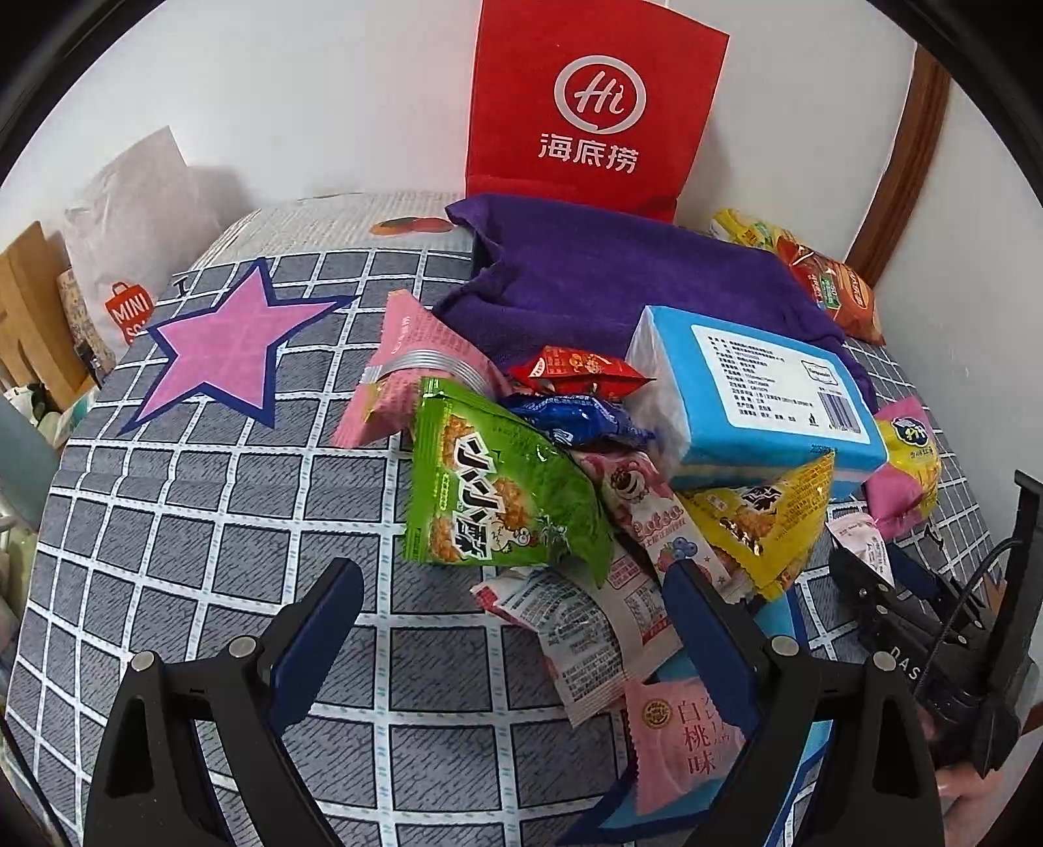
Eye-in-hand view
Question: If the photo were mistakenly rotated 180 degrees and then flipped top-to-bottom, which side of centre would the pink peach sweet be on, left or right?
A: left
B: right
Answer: A

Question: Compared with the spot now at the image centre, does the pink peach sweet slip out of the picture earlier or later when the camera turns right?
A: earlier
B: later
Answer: B

